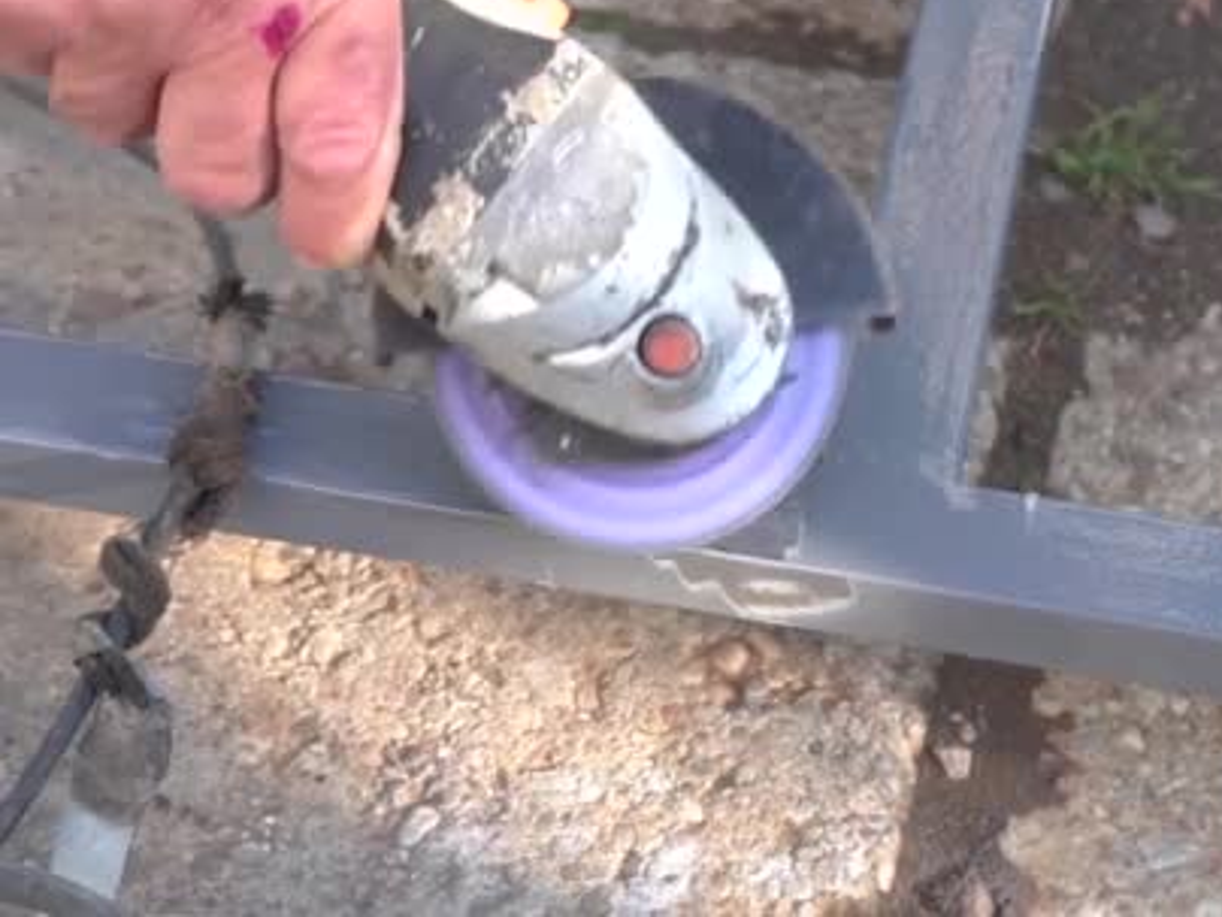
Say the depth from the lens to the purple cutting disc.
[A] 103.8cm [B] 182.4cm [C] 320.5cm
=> [A]
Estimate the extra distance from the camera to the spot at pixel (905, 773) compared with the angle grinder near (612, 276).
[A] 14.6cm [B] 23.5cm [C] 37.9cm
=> [B]
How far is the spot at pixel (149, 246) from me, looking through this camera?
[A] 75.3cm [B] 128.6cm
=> [B]
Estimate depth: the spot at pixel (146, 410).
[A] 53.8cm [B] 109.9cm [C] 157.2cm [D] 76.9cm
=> [B]
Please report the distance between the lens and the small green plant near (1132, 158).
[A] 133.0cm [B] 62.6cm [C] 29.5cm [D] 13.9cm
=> [A]
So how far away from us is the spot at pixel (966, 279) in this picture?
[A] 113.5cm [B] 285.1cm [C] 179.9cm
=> [A]
